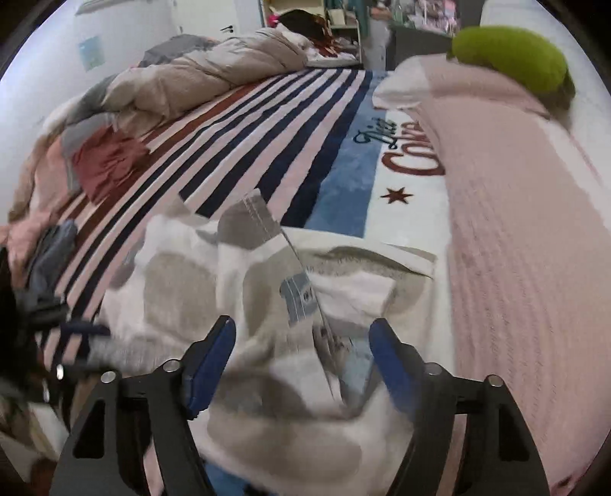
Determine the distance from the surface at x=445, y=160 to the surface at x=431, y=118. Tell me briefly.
About 156 millimetres apart.
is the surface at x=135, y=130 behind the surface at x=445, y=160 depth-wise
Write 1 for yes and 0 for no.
1
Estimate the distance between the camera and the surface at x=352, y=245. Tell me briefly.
Estimated at 192 millimetres.
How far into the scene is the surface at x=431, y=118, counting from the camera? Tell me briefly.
Depth: 340 millimetres.
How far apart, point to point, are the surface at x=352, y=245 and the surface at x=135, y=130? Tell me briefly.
That's roughly 798 millimetres.
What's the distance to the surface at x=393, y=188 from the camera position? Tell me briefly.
I'd estimate 283 millimetres.
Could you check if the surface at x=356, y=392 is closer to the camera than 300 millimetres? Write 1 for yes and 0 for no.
1
